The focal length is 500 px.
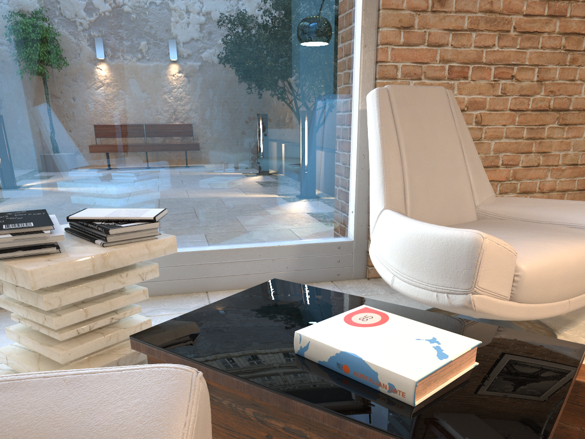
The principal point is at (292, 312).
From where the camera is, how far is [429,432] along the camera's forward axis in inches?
33.9

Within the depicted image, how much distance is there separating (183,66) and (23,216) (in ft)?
3.89

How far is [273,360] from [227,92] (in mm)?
1748

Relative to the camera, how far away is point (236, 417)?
1.15m

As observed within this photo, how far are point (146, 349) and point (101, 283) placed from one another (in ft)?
1.27

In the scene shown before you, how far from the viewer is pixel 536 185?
113 inches

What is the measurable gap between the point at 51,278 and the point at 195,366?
0.51 meters

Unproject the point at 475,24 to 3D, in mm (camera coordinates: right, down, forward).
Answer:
(905, -1428, 2471)

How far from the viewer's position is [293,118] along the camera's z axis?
8.25 ft

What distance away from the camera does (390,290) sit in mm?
2661

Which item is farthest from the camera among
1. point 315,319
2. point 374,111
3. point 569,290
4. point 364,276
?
point 364,276

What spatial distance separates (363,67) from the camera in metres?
2.45

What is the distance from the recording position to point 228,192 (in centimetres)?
257

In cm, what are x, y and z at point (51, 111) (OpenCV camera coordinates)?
(-109, -91, 225)

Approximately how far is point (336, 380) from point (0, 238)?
98cm

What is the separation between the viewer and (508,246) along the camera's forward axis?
153cm

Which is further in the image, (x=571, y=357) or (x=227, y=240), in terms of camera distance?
(x=227, y=240)

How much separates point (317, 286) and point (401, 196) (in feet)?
2.58

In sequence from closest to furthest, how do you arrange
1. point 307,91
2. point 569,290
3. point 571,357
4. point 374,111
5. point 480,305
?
point 571,357 → point 480,305 → point 569,290 → point 374,111 → point 307,91

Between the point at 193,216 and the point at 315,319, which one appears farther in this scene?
the point at 193,216

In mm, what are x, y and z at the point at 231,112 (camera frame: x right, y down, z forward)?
(-297, -978, 2435)

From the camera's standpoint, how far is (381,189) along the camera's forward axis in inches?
81.3

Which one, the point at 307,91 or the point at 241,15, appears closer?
the point at 241,15
